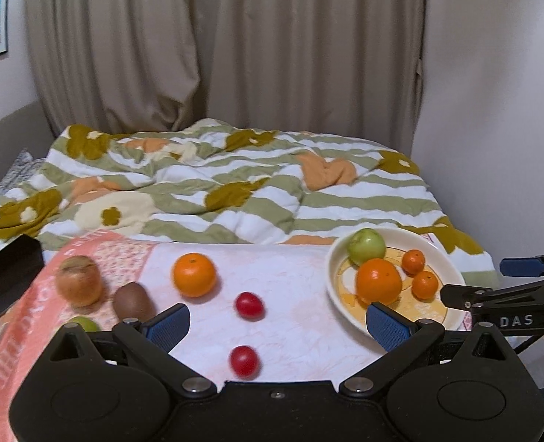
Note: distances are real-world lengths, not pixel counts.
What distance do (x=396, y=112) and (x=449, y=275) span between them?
1250mm

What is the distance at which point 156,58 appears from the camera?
1.069 metres

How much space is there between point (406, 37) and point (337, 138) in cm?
67.8

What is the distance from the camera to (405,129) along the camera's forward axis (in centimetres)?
125.6

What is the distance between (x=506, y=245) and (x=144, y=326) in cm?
93.9

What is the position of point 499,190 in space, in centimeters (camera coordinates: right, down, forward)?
(72.9, -11.9, 65.8)

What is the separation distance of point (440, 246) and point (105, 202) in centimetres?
89.4

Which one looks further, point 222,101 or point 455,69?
point 222,101

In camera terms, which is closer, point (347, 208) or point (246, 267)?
point (246, 267)

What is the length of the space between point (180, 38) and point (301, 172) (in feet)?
2.902

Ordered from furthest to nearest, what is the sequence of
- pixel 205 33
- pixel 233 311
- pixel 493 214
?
pixel 205 33
pixel 493 214
pixel 233 311

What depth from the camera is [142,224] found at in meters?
0.742

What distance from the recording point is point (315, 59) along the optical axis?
1.177m

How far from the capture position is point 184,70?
3.674 ft

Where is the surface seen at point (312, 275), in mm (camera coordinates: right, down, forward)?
(54, 72, 362)

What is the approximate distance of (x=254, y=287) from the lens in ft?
1.131

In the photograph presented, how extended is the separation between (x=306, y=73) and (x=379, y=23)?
0.477m

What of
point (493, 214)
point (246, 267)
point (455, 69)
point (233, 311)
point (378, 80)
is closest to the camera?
point (233, 311)

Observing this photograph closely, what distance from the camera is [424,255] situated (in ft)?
1.205

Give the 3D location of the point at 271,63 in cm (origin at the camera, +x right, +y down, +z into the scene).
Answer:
(-0.7, -78.8, 121.3)

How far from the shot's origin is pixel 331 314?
1.024ft

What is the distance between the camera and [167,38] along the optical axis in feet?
3.337

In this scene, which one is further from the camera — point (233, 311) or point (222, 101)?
point (222, 101)
